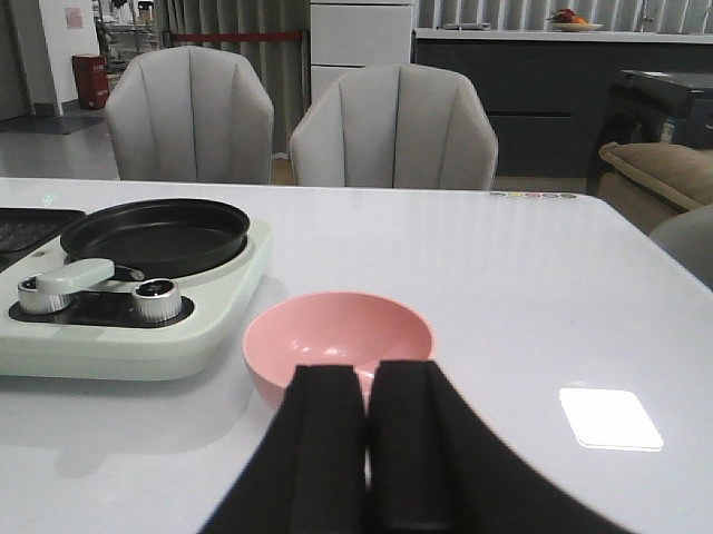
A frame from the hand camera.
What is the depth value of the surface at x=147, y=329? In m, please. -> 0.380 meters.
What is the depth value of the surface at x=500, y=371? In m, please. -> 0.445 meters.
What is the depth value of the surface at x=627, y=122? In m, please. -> 1.889 meters.
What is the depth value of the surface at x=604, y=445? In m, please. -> 0.370 meters.
